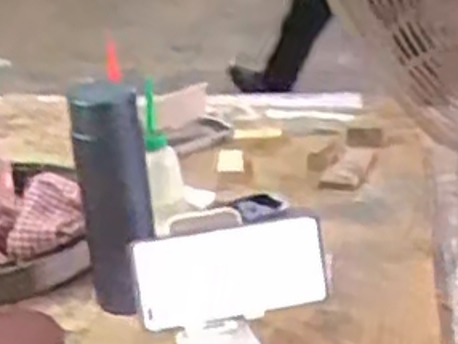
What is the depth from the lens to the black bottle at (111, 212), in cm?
84.5
